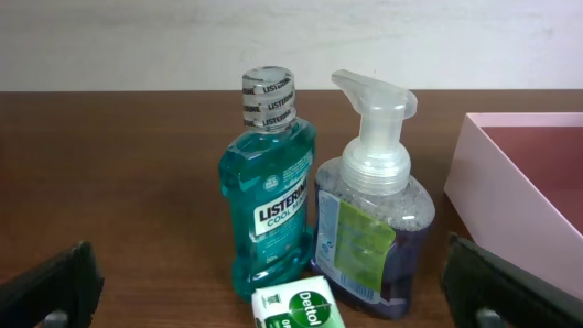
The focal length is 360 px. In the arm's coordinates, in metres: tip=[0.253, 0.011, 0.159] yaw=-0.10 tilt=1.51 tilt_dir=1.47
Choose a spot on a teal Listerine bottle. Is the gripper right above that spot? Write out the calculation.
Teal Listerine bottle: at (268, 198)
Spot straight below the gripper: below the picture
Gap right in the picture: about -0.004 m
Gap up in the picture: about 0.109 m
Picture right, in the arm's axes = (cos(yaw), sin(yaw)) = (cos(-0.10), sin(-0.10)) = (0.995, -0.100)
Picture up, in the arm's axes = (-sin(yaw), cos(yaw)) = (0.100, 0.995)
Move = gap right * picture right + gap up * picture up = -0.004 * (0.995, -0.100) + 0.109 * (0.100, 0.995) = (0.007, 0.109) m
New position = tip + move = (0.253, 0.011) + (0.007, 0.109) = (0.260, 0.120) m
Length of the move = sqrt(0.007^2 + 0.109^2) = 0.109 m
Lined up (within 0.02 m)? 0.109 >= 0.02, so no
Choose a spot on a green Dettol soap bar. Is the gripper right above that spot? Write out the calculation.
Green Dettol soap bar: at (301, 308)
Spot straight below the gripper: below the picture
Gap right in the picture: about 0.016 m
Gap up in the picture: about 0.082 m
Picture right, in the arm's axes = (cos(yaw), sin(yaw)) = (cos(-0.10), sin(-0.10)) = (0.995, -0.100)
Picture up, in the arm's axes = (-sin(yaw), cos(yaw)) = (0.100, 0.995)
Move = gap right * picture right + gap up * picture up = 0.016 * (0.995, -0.100) + 0.082 * (0.100, 0.995) = (0.024, 0.080) m
New position = tip + move = (0.253, 0.011) + (0.024, 0.080) = (0.277, 0.091) m
Length of the move = sqrt(0.024^2 + 0.080^2) = 0.084 m
Lined up (within 0.02 m)? 0.084 >= 0.02, so no
